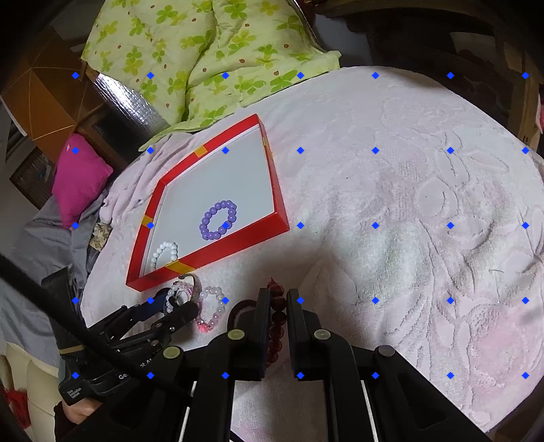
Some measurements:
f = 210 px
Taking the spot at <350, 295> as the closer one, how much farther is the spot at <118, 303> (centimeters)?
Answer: 16.0
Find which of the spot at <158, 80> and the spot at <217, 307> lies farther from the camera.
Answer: spot at <158, 80>
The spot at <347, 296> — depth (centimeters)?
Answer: 15.0
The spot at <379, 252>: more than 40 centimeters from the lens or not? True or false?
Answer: False
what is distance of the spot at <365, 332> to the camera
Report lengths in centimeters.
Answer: 12.9
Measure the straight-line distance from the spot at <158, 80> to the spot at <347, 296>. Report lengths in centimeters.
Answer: 101.2
